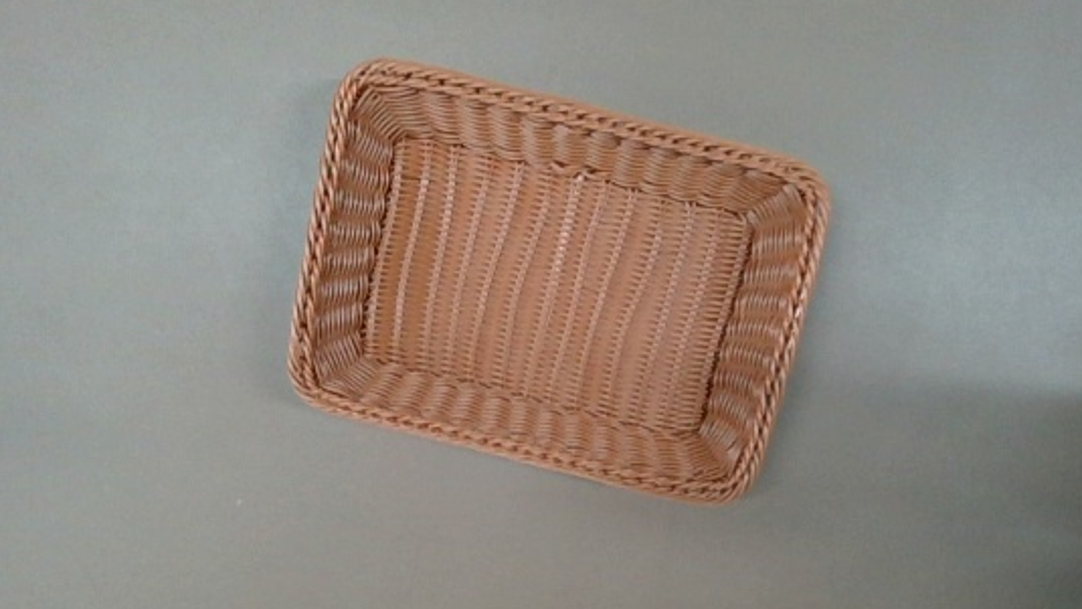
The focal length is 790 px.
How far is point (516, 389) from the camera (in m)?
0.613
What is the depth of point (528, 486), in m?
0.624
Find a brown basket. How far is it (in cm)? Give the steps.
Position in the image: (551, 282)
Endpoints: (312, 221), (794, 344)
Apparent span = √((794 − 312)² + (344 − 221)²) = 497 px
Real span ≈ 34.4 cm
Distance = focal length × real span ÷ apparent span = 790 × 34.4 ÷ 497 = 54.7 cm
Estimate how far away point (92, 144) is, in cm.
59.4
